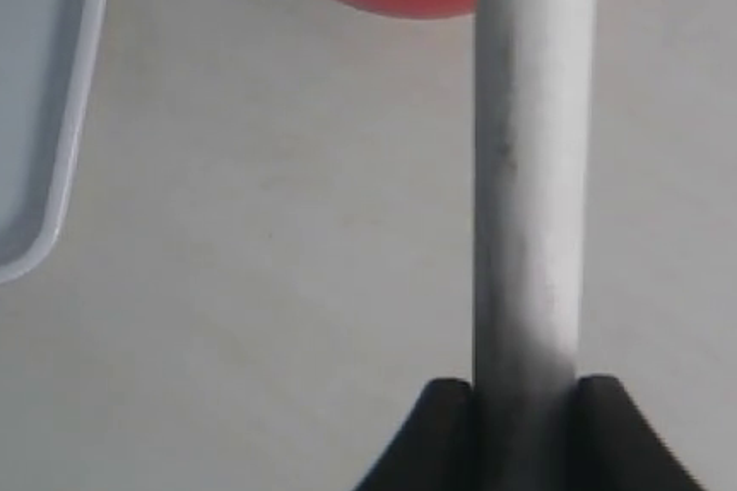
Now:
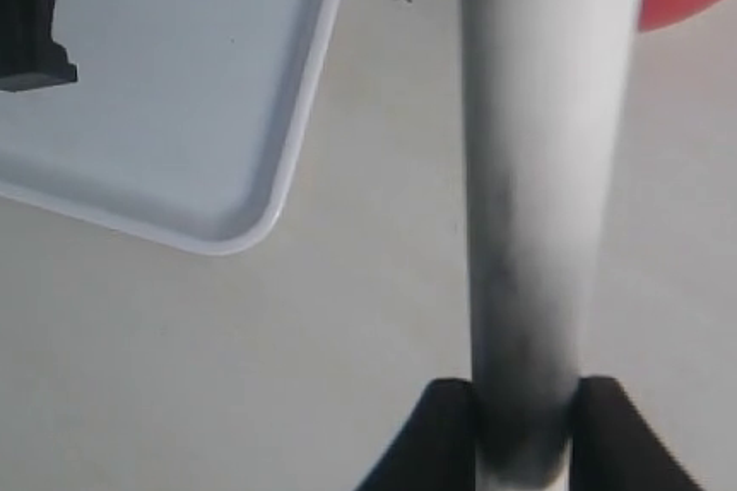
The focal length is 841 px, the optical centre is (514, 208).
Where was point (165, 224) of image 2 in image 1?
out of view
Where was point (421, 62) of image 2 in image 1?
[215, 47]
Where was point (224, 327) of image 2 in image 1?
[9, 362]
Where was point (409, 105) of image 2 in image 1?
[205, 97]
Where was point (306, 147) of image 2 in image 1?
[86, 151]
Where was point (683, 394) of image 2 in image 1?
hidden
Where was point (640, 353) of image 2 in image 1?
hidden
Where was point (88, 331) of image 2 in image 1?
out of view
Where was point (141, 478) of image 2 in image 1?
out of view
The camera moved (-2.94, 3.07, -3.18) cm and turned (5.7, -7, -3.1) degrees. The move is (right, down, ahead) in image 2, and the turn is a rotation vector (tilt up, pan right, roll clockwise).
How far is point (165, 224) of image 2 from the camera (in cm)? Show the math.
In image 1: out of view, so can't triangulate
Depth: about 37.3 cm
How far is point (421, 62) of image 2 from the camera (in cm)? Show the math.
In image 1: (215, 47)
Lens distortion: small
With the camera's turn undone = (215, 47) rotated by (-5.7, 7, 3.1) degrees = (336, 124)
Shift in x = 336 - 421 = -85 px
Pixels from centre = 336 - 514 = -178 px
Depth = (focal length * move right - pixels from centre * move ahead) / shift = (841 * (-2.94) - (-178) * (-3.18)) / (-85) = (-2472.54 - 566.04) / (-85) = -3038.58 / (-85) = 35.7 cm
